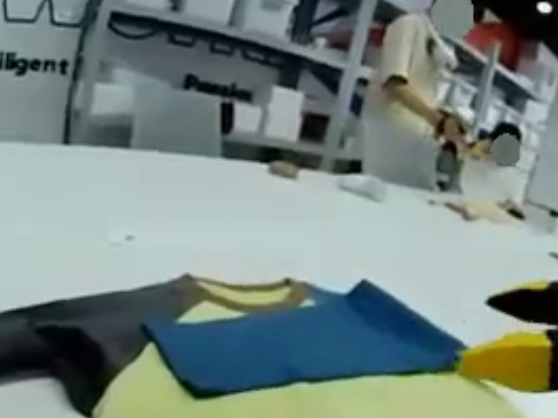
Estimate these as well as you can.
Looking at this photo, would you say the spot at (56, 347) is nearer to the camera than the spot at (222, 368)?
Yes
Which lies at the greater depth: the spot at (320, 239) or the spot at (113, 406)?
The spot at (320, 239)
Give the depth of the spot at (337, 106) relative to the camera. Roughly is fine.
2697 mm
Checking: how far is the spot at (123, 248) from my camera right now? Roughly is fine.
488 mm
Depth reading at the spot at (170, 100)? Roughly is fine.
1963 mm
